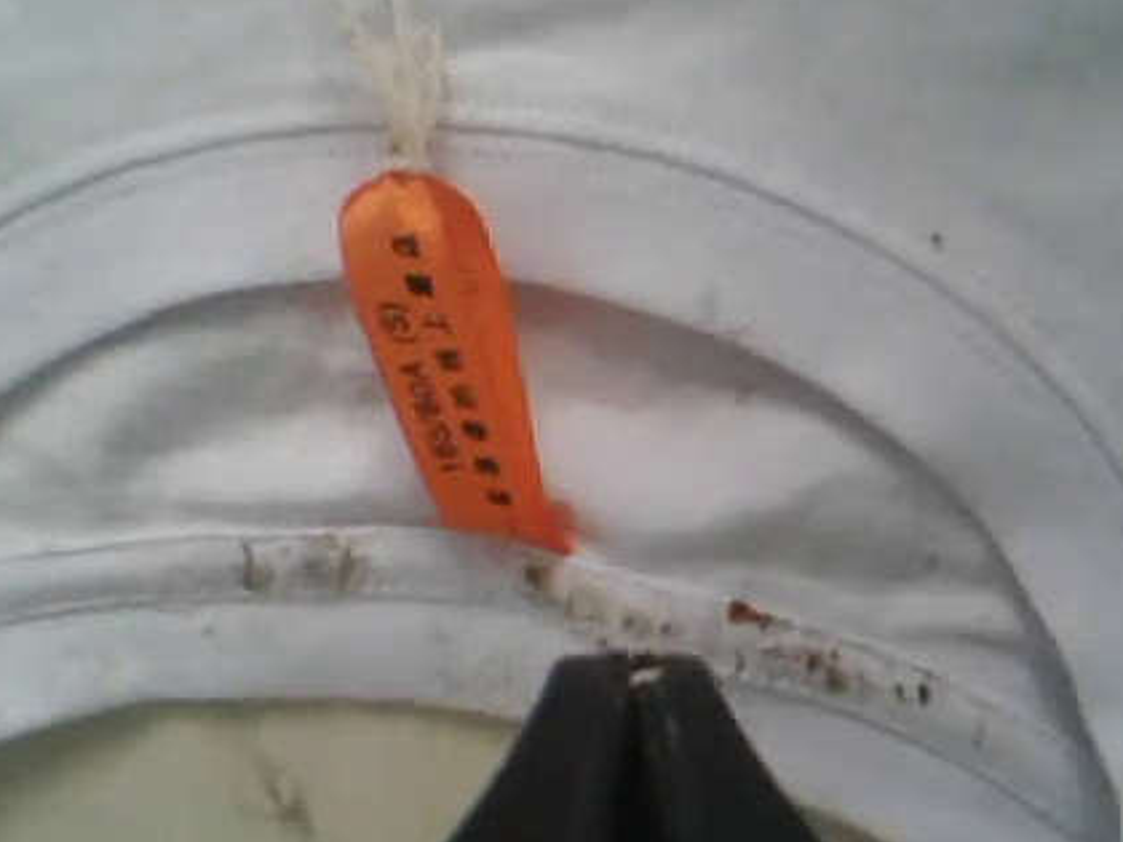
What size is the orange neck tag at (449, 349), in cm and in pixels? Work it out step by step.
True size ~ 4.7 cm
Edges: (386, 172), (518, 539)
Size in pixels = sqrt((518 - 386)**2 + (539 - 172)**2) = 390 px
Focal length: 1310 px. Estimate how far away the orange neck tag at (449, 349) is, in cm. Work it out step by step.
Distance from the camera = focal length * true size / size in pixels = 1310 * 4.7 / 390 = 15.8 cm
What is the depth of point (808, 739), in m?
0.17
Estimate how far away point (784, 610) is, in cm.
16.5
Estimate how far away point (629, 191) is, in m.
0.16
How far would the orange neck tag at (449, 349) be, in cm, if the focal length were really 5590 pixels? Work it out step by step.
Distance from the camera = focal length * true size / size in pixels = 5590 * 4.7 / 390 = 67.4 cm
